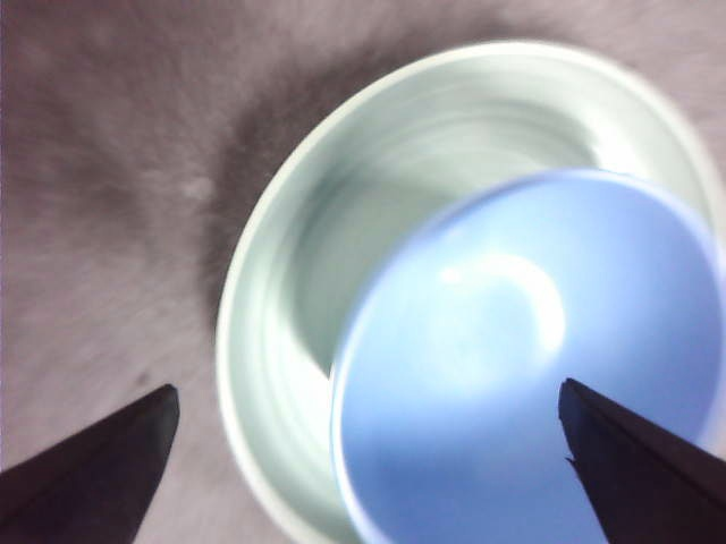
> State the lateral offset of the blue bowl seen at x=581, y=274 with respect to the gripper tips.
A: right 0.08 m
B: left 0.08 m
A
> Would the gripper still be short of the blue bowl seen at x=581, y=274 after advancing 0.14 m in the direction it points?
A: No
B: Yes
A
